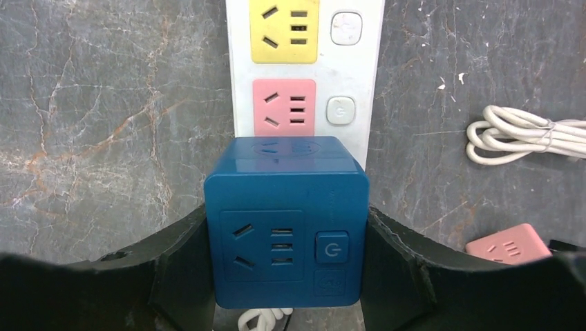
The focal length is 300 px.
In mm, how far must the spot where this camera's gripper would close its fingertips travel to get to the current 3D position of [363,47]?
87

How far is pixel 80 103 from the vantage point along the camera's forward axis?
19.3 centimetres

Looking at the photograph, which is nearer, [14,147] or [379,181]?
[14,147]

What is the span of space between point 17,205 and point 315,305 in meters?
0.20

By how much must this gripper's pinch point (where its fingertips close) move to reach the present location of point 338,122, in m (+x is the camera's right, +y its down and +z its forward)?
(0.028, -0.041, 0.016)

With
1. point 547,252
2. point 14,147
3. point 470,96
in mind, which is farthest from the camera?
point 470,96

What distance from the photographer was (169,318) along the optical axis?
75 mm

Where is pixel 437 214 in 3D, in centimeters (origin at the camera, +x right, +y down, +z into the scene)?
(14.1, 4.7, 28.7)

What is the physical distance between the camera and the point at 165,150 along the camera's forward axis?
0.21 meters

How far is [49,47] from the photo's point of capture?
186 mm

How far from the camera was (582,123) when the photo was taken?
0.985 ft

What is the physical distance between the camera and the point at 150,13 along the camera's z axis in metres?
0.20

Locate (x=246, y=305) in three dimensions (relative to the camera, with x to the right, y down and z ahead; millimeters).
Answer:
(-17, 53, 114)

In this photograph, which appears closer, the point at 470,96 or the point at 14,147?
the point at 14,147

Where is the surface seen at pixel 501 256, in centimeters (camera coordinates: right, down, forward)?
(18.6, 8.0, 26.3)

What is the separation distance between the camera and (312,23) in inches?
5.75

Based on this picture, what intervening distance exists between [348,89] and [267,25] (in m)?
0.05

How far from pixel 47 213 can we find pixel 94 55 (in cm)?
10.7

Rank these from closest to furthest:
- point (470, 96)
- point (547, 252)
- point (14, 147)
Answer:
point (14, 147) → point (547, 252) → point (470, 96)

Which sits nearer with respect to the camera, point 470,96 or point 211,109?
point 211,109

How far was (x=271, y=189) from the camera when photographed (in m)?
0.10

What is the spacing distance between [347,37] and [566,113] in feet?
1.10

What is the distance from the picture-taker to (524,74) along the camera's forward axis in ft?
1.01

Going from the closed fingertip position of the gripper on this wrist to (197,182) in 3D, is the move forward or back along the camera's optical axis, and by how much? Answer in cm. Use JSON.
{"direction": "forward", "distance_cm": 6.9}

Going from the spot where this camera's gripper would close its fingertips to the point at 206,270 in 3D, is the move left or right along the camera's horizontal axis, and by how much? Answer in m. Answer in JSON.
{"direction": "left", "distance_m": 0.029}

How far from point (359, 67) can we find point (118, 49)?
0.520ft

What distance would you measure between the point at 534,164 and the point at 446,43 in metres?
0.17
